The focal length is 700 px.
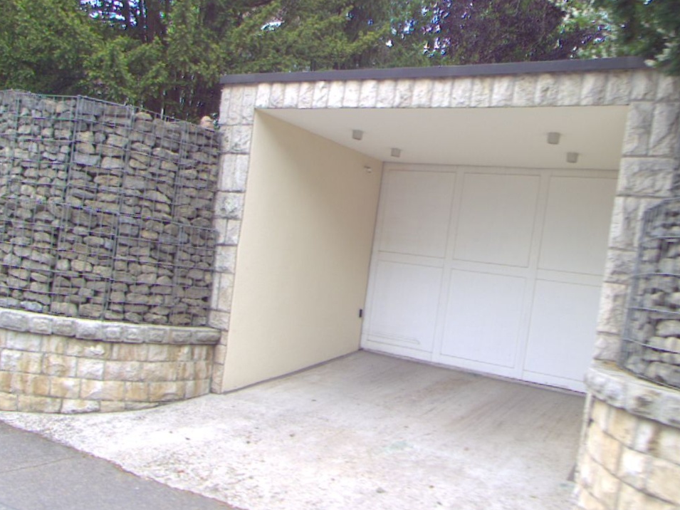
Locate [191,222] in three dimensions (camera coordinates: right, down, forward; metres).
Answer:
(-1.56, -0.31, 7.62)

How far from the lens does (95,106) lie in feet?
23.7

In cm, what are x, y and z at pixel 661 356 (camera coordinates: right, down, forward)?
(179, 54, 376)

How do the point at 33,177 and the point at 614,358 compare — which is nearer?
the point at 614,358

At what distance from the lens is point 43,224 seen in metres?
6.83

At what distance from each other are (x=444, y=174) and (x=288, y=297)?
2577mm

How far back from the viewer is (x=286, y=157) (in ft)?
26.3

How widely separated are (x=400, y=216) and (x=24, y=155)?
4482 millimetres

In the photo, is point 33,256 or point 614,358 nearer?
point 614,358

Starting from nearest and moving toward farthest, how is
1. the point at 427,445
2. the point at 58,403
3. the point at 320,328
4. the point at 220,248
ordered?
1. the point at 427,445
2. the point at 58,403
3. the point at 220,248
4. the point at 320,328

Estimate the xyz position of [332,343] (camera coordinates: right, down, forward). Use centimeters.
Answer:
(-9, 110, 902)

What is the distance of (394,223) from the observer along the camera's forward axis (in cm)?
944

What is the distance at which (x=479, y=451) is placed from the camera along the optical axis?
19.4 feet

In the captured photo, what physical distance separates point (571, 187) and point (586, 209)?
0.31 m

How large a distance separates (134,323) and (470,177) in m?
4.37

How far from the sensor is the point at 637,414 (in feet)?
11.6

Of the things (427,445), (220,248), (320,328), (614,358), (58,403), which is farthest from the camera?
(320,328)

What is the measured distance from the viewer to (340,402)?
7330mm

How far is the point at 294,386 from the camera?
311 inches

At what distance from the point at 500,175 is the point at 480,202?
41 centimetres

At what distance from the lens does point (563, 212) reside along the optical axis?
8.10 m

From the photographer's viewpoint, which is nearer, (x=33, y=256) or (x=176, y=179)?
(x=33, y=256)

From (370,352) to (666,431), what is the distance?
626cm
